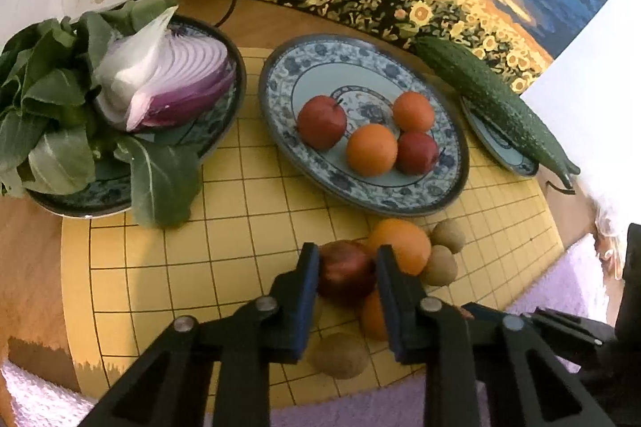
Prompt: For a two-finger grasp, how wide is the red fruit at (322, 119)?
Response: Side to side, the width of the red fruit at (322, 119) is about 3 cm.

Prompt: Determine whether the orange at (371, 150) is narrower than 1.3 cm.
Response: Nope.

Prompt: From the camera, how far is the red fruit at (322, 119)?
Response: The red fruit at (322, 119) has a depth from the camera of 15 cm.

Prompt: distance camera the dark red apple at (347, 272)
Response: The depth of the dark red apple at (347, 272) is 12 cm.

